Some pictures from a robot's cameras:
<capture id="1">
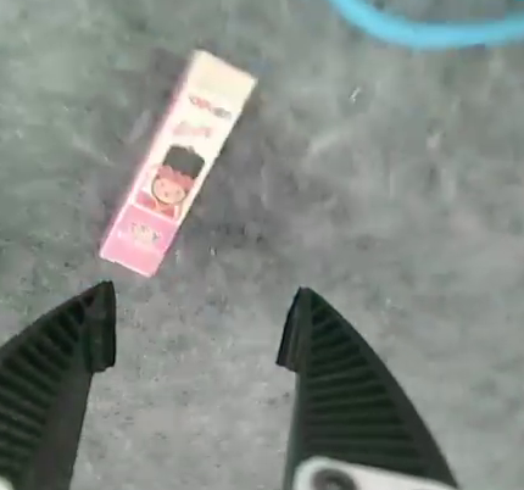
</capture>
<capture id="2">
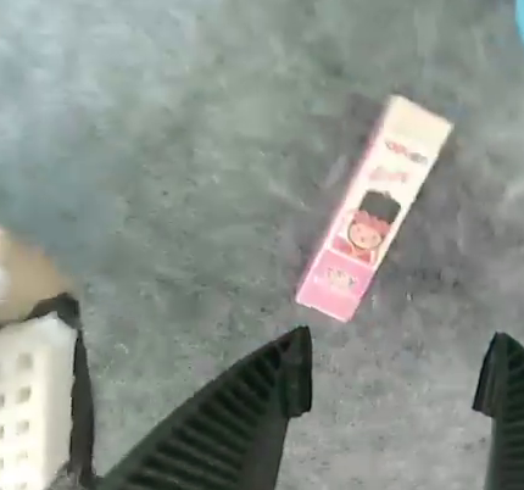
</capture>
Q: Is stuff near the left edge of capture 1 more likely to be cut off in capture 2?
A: no
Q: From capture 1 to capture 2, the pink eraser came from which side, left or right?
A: left
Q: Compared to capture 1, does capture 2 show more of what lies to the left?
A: yes
